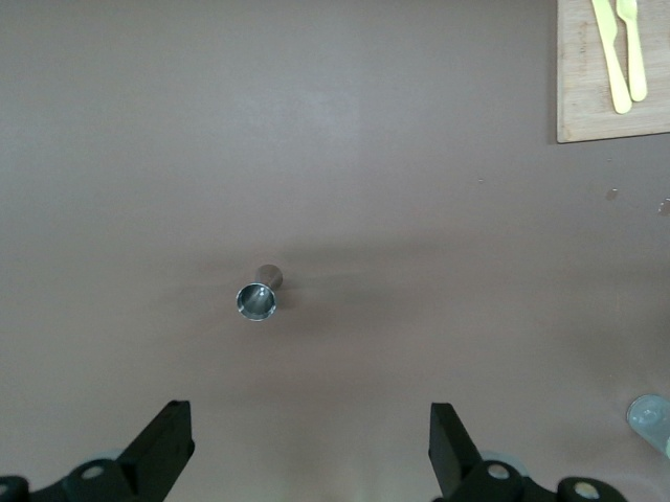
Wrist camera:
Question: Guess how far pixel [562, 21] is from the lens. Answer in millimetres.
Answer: Around 534 mm.

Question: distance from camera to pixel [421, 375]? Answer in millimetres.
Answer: Around 651 mm.

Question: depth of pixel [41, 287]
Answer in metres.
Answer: Around 0.590 m.

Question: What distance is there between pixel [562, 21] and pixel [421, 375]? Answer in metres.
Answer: Around 0.544 m.

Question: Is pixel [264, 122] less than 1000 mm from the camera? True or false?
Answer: True.

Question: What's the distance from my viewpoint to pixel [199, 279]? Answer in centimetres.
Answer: Around 59.9 cm.

